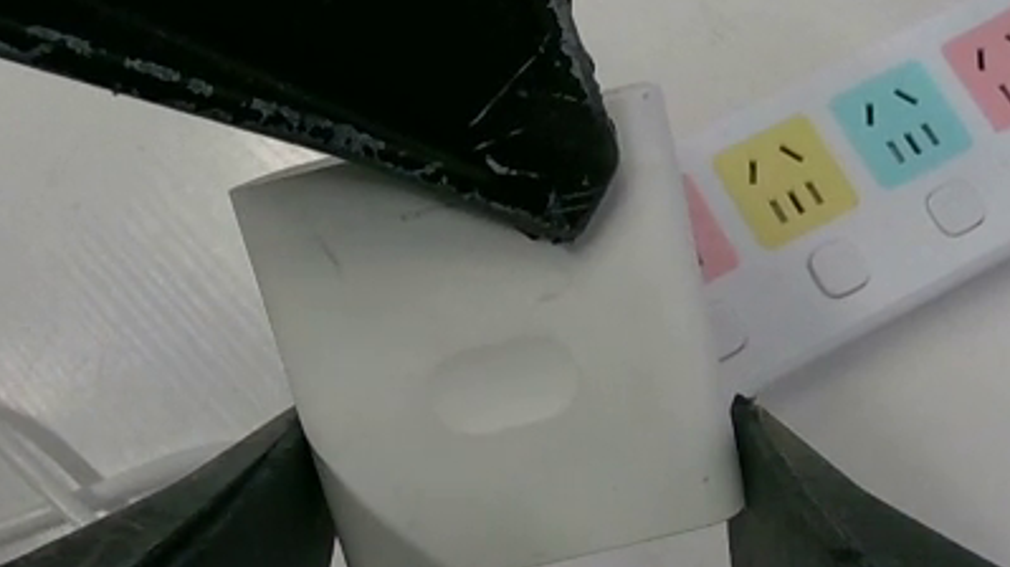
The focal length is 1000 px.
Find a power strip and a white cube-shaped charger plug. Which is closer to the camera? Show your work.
Power strip: at (932, 155), depth ≈ 30.3 cm
White cube-shaped charger plug: at (510, 401), depth ≈ 12.2 cm
Comparison: 12.2 < 30.3
Closer: white cube-shaped charger plug
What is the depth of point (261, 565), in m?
0.112
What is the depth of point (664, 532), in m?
0.129
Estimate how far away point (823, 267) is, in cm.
29.3
